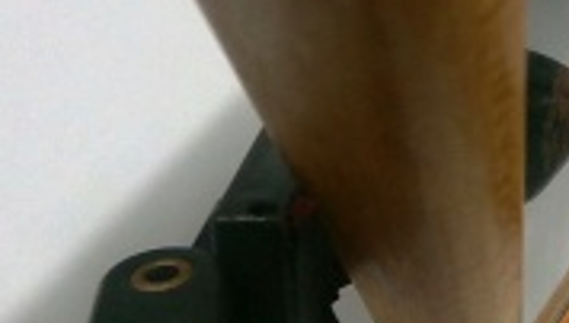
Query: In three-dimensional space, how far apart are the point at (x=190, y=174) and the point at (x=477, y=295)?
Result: Straight line: 13.9 centimeters.
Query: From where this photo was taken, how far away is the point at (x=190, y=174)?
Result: That's 20.4 centimeters.
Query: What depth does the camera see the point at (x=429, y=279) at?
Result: 7.2 centimeters or so.
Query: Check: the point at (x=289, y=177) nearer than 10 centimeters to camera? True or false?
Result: true
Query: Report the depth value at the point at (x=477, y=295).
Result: Roughly 7.4 centimeters from the viewpoint.
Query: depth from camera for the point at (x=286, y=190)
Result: Depth: 7.9 centimeters.
